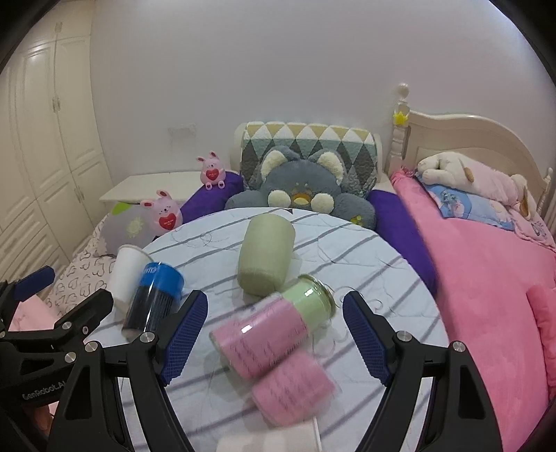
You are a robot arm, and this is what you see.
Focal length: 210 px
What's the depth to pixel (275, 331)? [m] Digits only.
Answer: 0.196
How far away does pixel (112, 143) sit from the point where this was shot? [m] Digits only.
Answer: 1.297
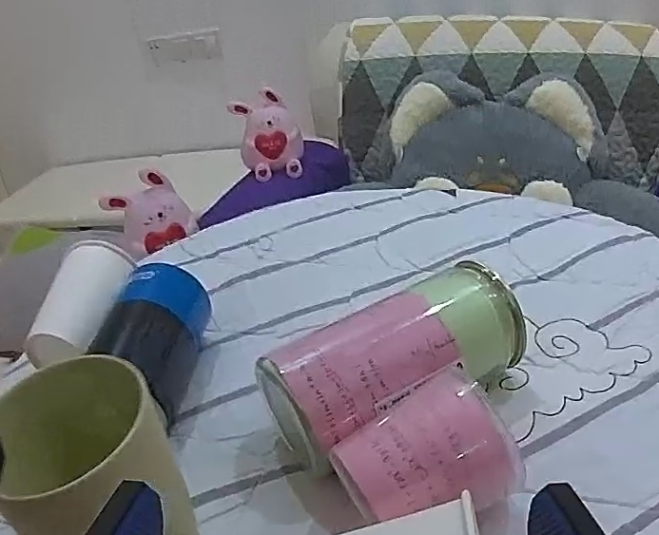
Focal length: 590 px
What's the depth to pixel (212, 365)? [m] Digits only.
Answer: 0.374
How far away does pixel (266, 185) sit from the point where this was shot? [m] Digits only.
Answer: 1.008
